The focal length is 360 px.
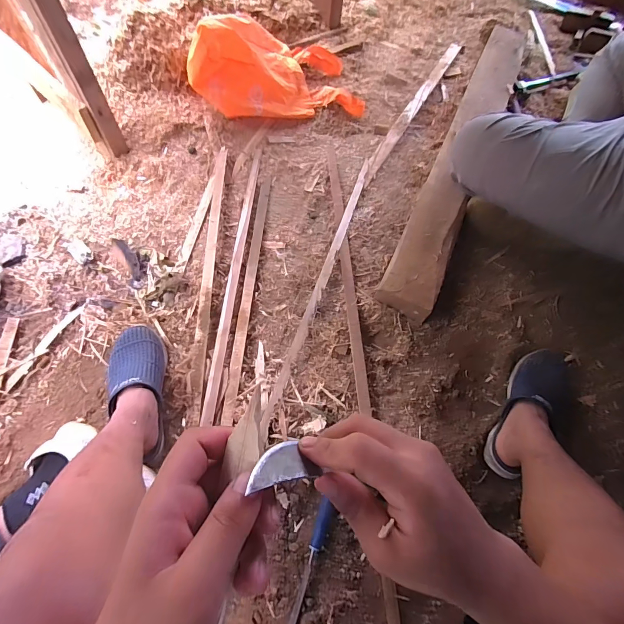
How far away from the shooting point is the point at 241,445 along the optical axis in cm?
20.5

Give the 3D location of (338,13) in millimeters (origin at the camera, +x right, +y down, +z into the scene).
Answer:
(90, -1026, 1242)

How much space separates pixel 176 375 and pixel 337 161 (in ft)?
2.331

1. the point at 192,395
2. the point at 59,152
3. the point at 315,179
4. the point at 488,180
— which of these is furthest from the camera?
the point at 59,152

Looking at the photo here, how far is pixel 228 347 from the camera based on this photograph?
0.753 m

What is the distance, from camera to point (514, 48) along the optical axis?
1.147 meters

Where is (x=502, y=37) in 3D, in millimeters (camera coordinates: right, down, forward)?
(614, -885, 1165)

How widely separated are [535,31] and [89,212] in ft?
5.101

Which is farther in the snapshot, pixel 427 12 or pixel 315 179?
pixel 427 12

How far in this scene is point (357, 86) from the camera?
1.175 m

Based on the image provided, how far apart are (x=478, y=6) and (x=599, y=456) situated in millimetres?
1572

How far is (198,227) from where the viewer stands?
2.932 feet

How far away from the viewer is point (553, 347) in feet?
2.528

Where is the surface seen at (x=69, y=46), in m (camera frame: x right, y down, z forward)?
(-0.505, -0.553, 0.753)

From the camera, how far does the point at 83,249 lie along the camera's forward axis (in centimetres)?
85.1

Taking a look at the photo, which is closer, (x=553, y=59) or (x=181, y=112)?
(x=181, y=112)

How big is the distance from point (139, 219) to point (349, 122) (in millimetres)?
680

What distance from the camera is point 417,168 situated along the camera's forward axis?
101.6 cm

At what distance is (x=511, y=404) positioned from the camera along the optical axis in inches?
26.46

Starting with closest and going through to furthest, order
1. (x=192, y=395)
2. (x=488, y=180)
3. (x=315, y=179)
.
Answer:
(x=192, y=395), (x=488, y=180), (x=315, y=179)

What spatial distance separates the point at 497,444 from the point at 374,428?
0.550m

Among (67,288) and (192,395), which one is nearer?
(192,395)

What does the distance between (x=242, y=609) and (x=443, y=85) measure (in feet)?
4.725
